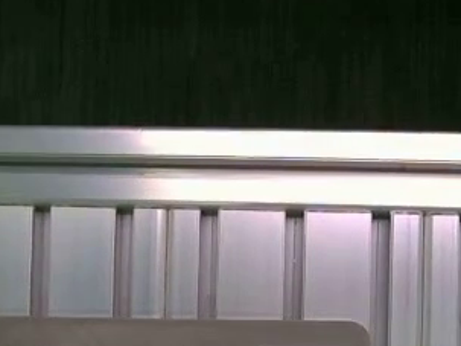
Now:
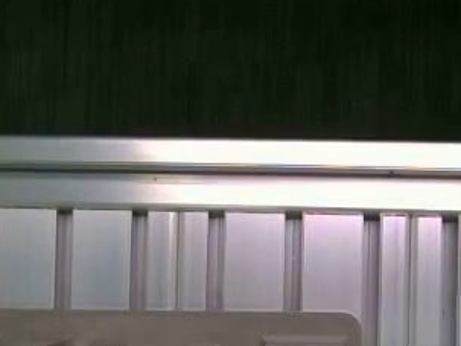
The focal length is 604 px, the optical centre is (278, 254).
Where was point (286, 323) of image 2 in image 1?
[287, 333]
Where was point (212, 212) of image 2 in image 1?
[204, 210]
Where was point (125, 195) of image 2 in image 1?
[109, 191]
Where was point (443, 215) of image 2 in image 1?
[460, 213]
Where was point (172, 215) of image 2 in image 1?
[160, 213]
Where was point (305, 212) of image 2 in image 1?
[307, 210]
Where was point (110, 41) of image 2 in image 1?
[107, 39]
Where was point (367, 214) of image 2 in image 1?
[376, 212]
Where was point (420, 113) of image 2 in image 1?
[425, 112]
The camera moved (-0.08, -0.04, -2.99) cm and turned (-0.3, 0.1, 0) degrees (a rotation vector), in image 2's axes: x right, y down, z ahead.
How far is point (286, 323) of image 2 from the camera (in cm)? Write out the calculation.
Match in image 1: (287, 333)
Lens distortion: small
Without the rotation = (287, 333) rotated by (0.3, -0.1, 0) degrees = (286, 330)
Parallax in y = 330 - 323 = 7 px, too small to triangulate
Depth ≈ 30.0 cm
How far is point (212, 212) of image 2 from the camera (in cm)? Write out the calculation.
Match in image 1: (204, 210)
Lens distortion: small
Without the rotation = (204, 210) rotated by (0.3, -0.1, 0) degrees = (203, 207)
Parallax in x = 203 - 212 = -9 px, too small to triangulate
Depth ≈ 30.9 cm
